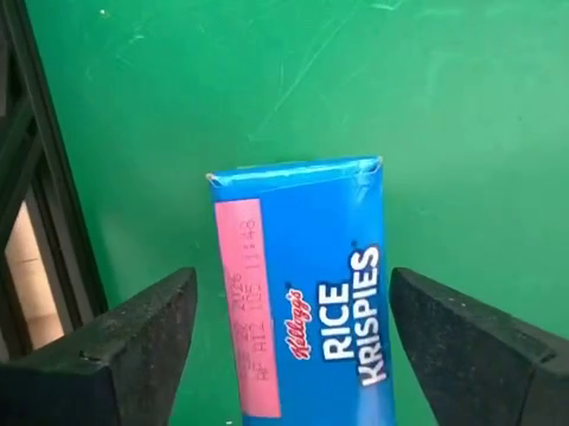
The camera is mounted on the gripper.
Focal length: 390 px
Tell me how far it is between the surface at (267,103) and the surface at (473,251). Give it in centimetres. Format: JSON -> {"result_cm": 14.2}
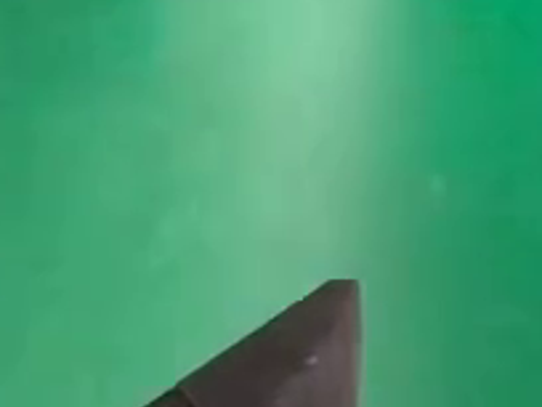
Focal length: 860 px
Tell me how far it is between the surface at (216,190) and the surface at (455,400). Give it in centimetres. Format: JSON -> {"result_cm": 13.1}
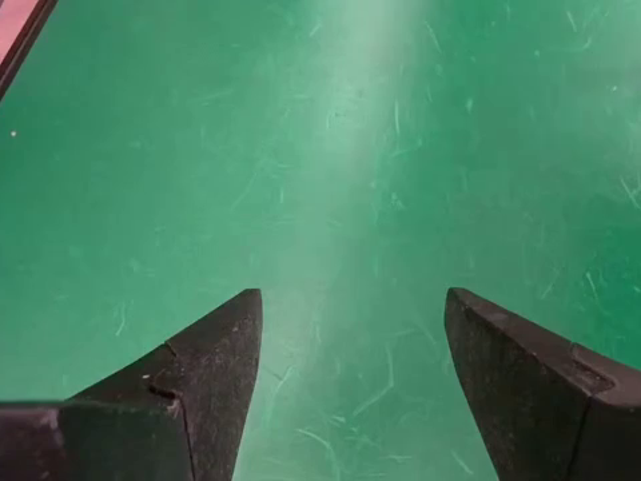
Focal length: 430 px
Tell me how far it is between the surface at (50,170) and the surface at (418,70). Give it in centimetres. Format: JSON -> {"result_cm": 29.3}
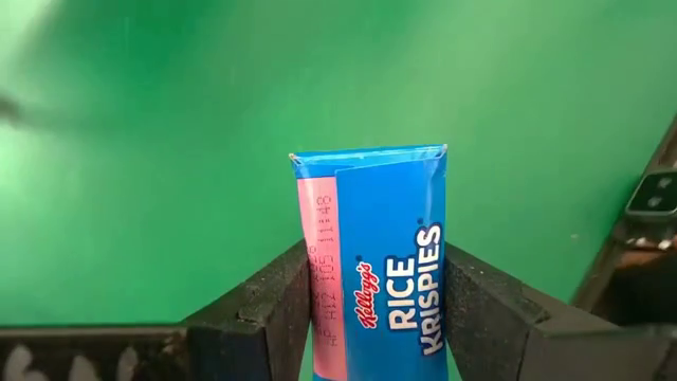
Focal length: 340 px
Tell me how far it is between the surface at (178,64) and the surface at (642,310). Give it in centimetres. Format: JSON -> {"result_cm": 45.4}
